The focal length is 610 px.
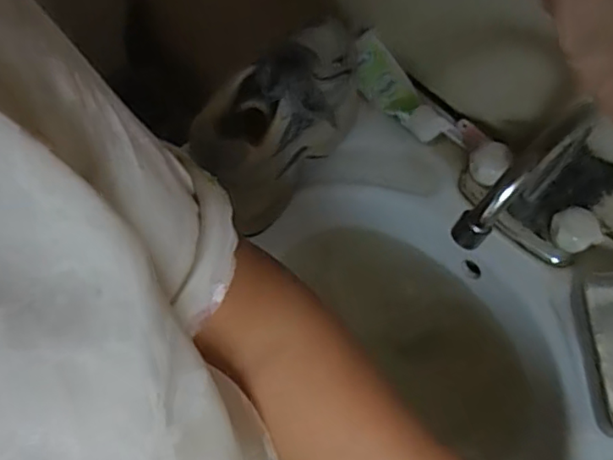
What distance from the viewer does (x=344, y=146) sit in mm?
645

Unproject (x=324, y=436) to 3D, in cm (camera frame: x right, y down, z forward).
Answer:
(0.9, 11.0, 32.5)

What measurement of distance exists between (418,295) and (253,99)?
26.8cm

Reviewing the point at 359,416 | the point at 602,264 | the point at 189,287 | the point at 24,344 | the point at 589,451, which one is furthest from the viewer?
the point at 602,264

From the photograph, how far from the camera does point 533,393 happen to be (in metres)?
0.583

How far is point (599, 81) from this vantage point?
318mm

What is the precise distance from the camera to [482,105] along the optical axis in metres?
0.637

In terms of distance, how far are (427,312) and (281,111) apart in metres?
0.265

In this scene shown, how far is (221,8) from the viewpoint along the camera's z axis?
129.1 centimetres

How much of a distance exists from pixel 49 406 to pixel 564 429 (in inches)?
20.38

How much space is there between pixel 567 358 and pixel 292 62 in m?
0.371

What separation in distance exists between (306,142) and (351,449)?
345 millimetres

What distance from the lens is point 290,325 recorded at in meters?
0.302

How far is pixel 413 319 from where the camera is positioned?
65.0cm

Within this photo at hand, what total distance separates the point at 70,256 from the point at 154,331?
0.105ft

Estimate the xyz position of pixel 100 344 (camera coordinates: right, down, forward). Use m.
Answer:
(-0.051, 0.028, 0.152)

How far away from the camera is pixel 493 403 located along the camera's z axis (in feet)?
1.968

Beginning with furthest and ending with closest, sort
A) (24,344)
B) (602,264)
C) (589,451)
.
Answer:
(602,264) → (589,451) → (24,344)

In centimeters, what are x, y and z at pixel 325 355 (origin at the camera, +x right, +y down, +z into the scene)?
(1.0, 6.5, 31.8)

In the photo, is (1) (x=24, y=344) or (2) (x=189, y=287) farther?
(2) (x=189, y=287)

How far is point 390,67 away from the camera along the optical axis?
66.4 cm

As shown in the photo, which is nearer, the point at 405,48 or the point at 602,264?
the point at 602,264

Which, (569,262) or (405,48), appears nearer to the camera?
(569,262)
